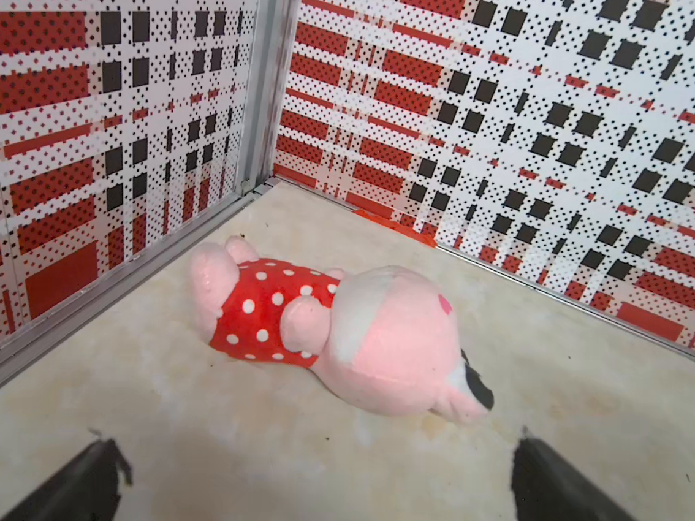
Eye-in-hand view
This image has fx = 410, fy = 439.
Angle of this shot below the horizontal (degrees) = 34°
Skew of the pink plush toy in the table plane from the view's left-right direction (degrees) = 18°
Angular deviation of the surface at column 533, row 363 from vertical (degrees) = 90°
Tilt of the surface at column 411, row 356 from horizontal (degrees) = 49°
